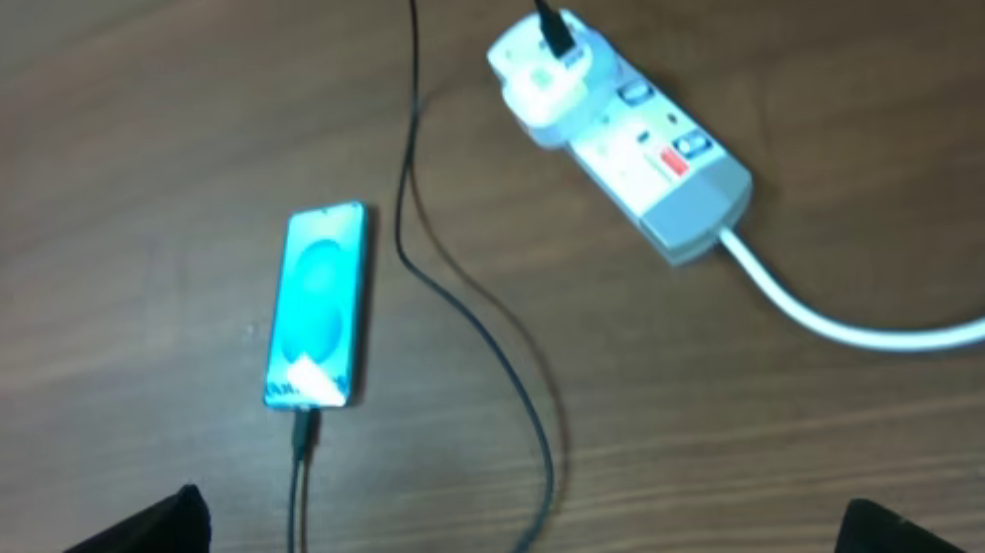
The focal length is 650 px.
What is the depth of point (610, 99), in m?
0.40
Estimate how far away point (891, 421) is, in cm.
31.7
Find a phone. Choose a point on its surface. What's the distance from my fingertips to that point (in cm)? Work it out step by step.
Where the fingertips would meet: pixel (521, 529), depth ≈ 9.5 cm
Phone: pixel (324, 248), depth ≈ 46.4 cm
Forward = object depth - fingertip depth = 46.4 - 9.5 = 36.9 cm
Right of the fingertips ≈ -14.0 cm
Down from the fingertips ≈ -6.4 cm
Total distance = √(forward² + right² + down²) = √(36.9² + (-14.0)² + (-6.4)²) = 40.0 cm
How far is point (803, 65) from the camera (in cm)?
40.1
